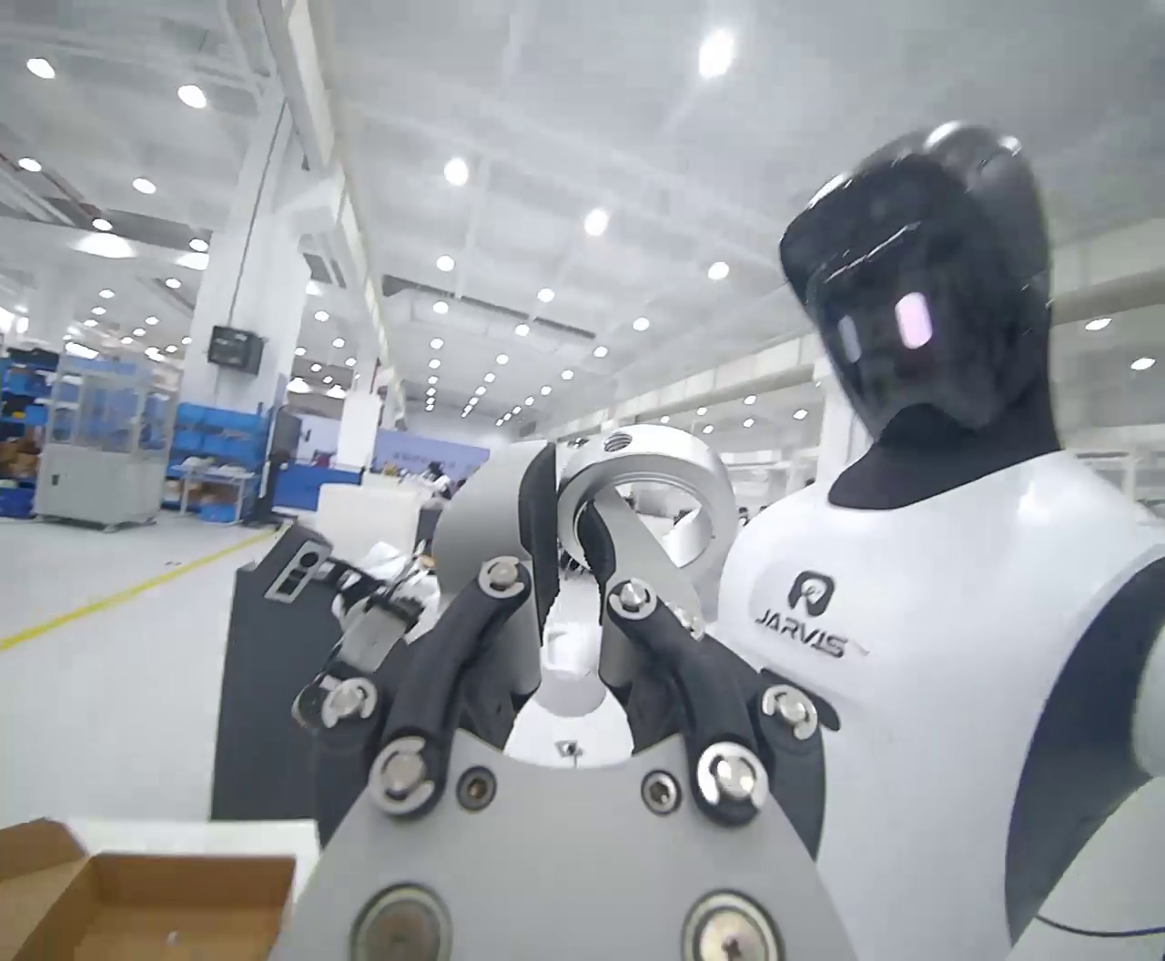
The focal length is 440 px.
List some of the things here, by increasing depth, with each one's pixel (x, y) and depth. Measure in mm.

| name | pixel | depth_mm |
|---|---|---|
| white humanoid robot | [972, 617] | 235 |
| white machine enclosure | [940, 632] | 242 |
| blue storage bin | [222, 513] | 6042 |

